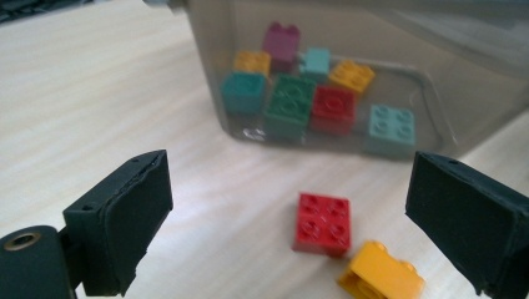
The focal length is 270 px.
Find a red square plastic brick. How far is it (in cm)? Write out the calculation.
Location: (322, 226)
Opposite edges: (320, 251), (328, 197)
Apparent size = √((328 − 320)² + (251 − 197)²) = 55 px
Physical size ≈ 3.2 cm
Depth = focal length × physical size ÷ apparent size = 270 × 3.2 ÷ 55 = 15.7 cm
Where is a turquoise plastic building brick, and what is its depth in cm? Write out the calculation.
Location: (245, 84)
Opposite edges: (222, 92), (263, 92)
Apparent size = 263 − 222 = 41 px
Physical size ≈ 2.7 cm
Depth = focal length × physical size ÷ apparent size = 270 × 2.7 ÷ 41 = 17.8 cm
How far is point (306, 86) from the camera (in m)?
0.159
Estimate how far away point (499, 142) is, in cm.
22.7
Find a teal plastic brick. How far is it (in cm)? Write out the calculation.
Location: (287, 113)
Opposite edges: (270, 104), (309, 111)
Apparent size = √((309 − 270)² + (111 − 104)²) = 40 px
Physical size ≈ 2.6 cm
Depth = focal length × physical size ÷ apparent size = 270 × 2.6 ÷ 40 = 17.6 cm
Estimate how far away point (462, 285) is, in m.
0.159
